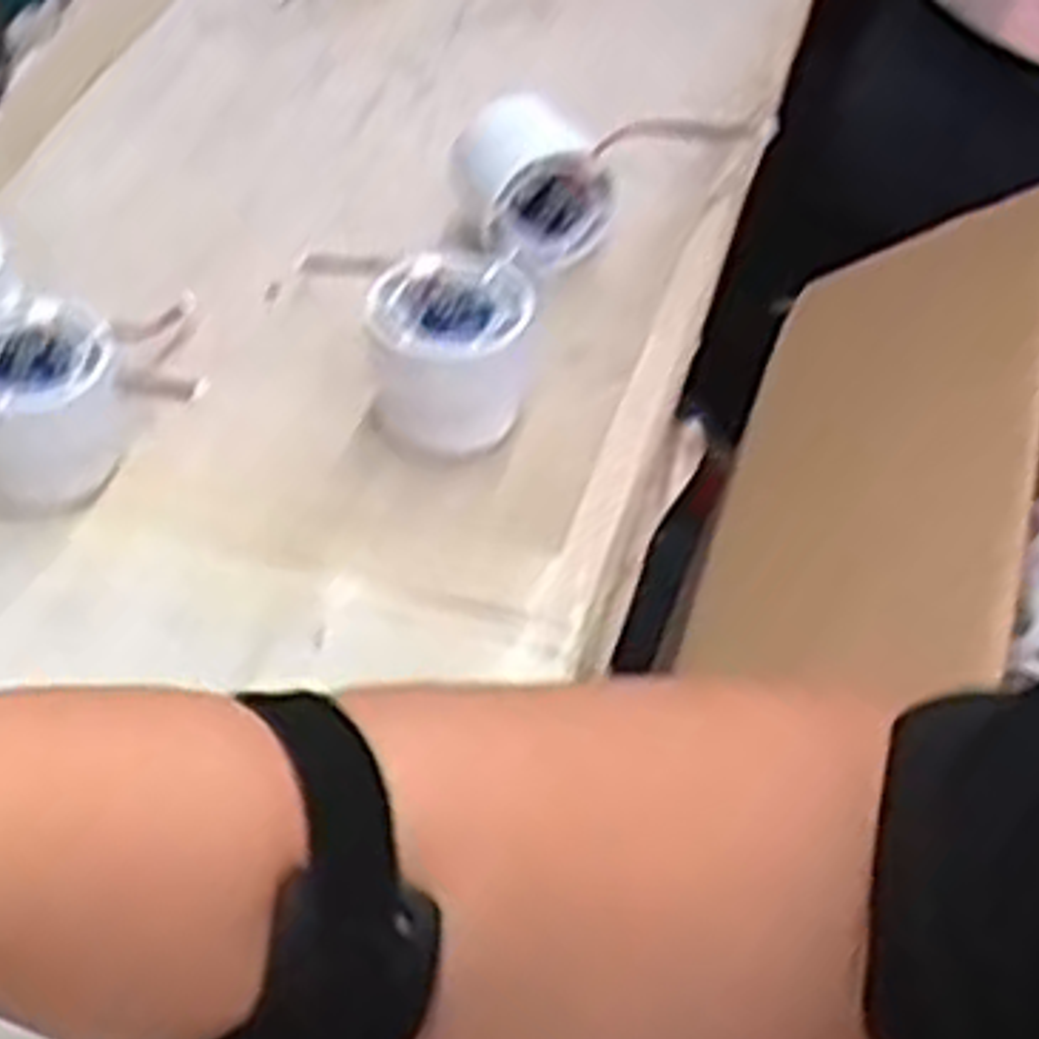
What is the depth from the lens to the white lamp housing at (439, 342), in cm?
55.8
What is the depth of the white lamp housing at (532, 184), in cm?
63.5
